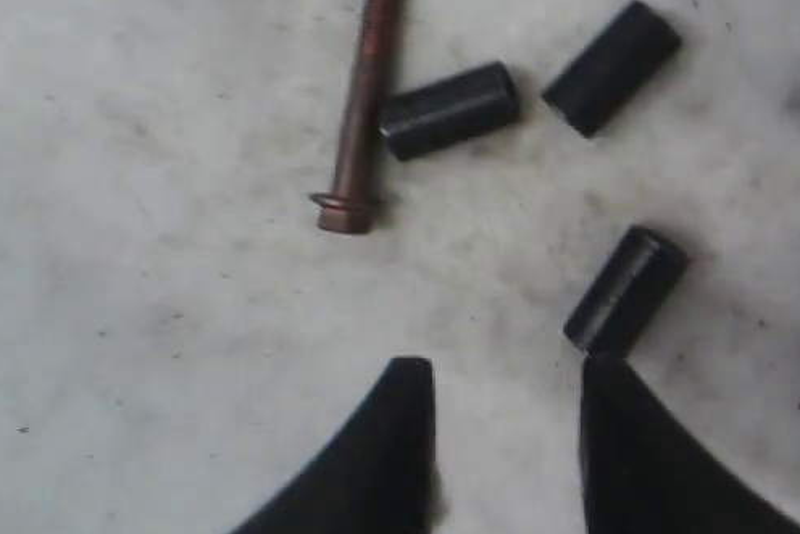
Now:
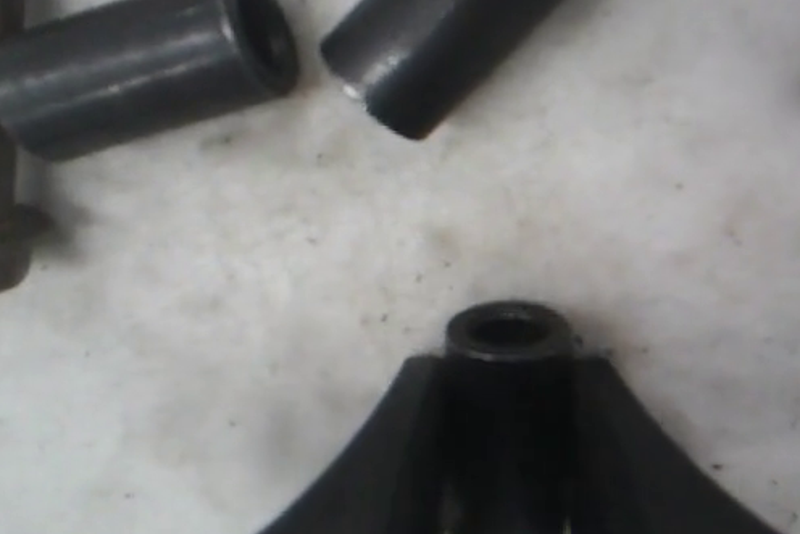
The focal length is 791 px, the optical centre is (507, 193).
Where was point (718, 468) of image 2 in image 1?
[764, 324]
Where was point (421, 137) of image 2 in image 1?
[590, 138]
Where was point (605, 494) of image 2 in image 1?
on the gripper
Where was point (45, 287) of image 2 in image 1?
[373, 240]
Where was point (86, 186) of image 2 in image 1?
[399, 183]
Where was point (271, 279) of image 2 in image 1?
[500, 230]
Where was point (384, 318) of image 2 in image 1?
[561, 248]
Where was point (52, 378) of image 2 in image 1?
[372, 297]
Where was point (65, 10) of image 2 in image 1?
[398, 88]
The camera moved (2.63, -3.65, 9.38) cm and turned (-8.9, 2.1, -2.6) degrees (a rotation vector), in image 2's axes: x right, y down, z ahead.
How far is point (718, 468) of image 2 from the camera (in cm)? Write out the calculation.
In image 1: (764, 324)
Lens distortion: small
With the camera's turn undone = (764, 324) rotated by (8.9, -2.1, 2.6) degrees = (726, 210)
Parallax in y = 210 - 468 = -258 px
Pixels from centre = 210 - 193 = 17 px
Depth = (focal length * move down - pixels from centre * move ahead) / parallax = (791 * (-3.65) - 17 * 9.38) / (-258) = (-2887.15 - 159.46) / (-258) = -3046.61 / (-258) = 11.8 cm
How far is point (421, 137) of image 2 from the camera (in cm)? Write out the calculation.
In image 1: (590, 138)
Lens distortion: small
With the camera's turn undone = (590, 138) rotated by (8.9, -2.1, 2.6) degrees = (568, 16)
Parallax in x = 568 - 421 = 147 px
Pixels from centre = 568 - 507 = 61 px
Depth = (focal length * move right - pixels from centre * move ahead) / parallax = (791 * 2.63 - 61 * 9.38) / 147 = (2080.33 - 572.18) / 147 = 1508.15 / 147 = 10.3 cm
